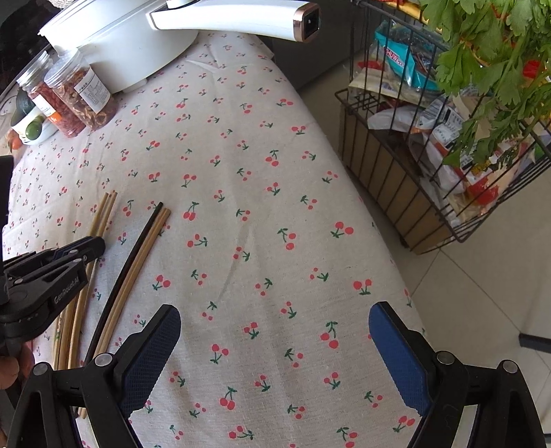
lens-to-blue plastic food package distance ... 19.6 cm
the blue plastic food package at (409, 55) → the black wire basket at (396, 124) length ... 11.9 cm
